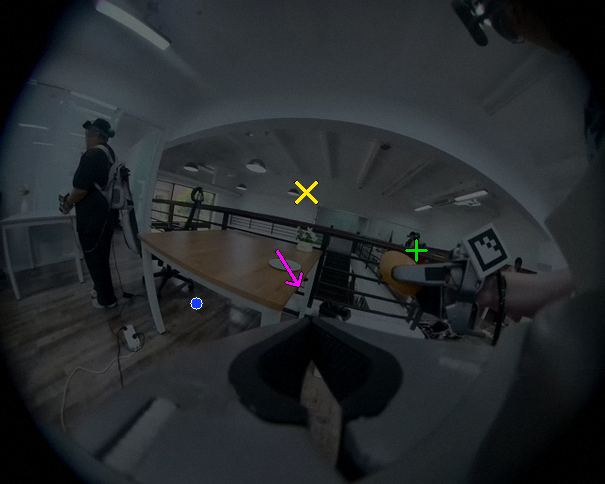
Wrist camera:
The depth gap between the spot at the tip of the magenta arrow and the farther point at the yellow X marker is 4933 mm.
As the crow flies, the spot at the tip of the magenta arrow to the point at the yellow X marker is 5388 mm.
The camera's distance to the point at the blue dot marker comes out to 1094 mm.
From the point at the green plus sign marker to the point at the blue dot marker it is 2163 mm.
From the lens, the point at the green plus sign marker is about 1176 mm away.
